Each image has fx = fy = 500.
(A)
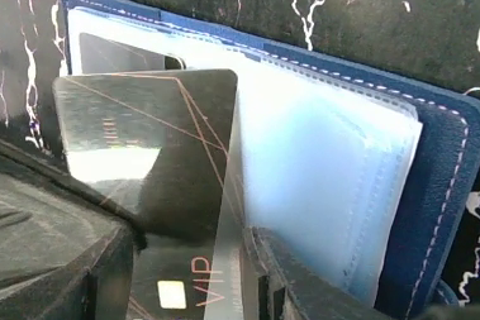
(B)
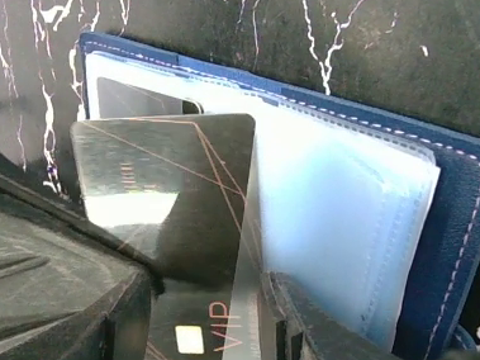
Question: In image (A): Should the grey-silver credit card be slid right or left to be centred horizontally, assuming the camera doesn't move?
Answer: Right.

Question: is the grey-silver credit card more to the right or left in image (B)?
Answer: Left.

